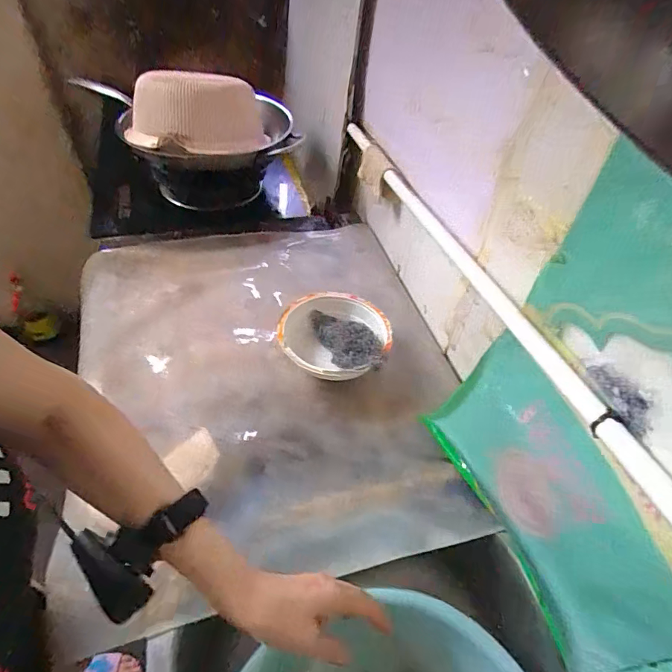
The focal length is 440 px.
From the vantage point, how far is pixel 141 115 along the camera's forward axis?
855 millimetres

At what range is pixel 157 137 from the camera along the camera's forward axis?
2.627 ft

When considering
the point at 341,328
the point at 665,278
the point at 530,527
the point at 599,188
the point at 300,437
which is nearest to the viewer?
the point at 665,278

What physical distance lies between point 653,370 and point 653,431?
4.6 cm

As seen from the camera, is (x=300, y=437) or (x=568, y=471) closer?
(x=568, y=471)

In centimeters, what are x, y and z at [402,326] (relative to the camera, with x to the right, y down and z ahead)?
(10.8, -1.5, 70.2)

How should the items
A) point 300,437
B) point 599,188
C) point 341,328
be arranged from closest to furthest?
point 599,188, point 300,437, point 341,328

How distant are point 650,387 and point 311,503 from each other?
1.120 feet

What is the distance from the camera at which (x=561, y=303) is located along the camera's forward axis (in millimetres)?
397

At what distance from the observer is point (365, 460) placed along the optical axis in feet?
1.72

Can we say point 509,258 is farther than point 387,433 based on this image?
No

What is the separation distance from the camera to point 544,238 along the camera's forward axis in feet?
1.36

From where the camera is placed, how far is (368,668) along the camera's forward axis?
466 millimetres

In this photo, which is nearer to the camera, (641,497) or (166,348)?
(641,497)

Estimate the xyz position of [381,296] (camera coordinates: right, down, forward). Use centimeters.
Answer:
(7.7, -6.8, 74.0)

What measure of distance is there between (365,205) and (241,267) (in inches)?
10.41

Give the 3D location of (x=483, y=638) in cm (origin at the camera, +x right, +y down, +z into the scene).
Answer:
(15.3, 31.3, 44.9)

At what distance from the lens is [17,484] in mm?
250

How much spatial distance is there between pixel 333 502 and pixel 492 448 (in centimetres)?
18.9

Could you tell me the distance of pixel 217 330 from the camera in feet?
2.20

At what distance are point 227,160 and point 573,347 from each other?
0.74m

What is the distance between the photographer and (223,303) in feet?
2.40

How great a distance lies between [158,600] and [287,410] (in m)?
0.24
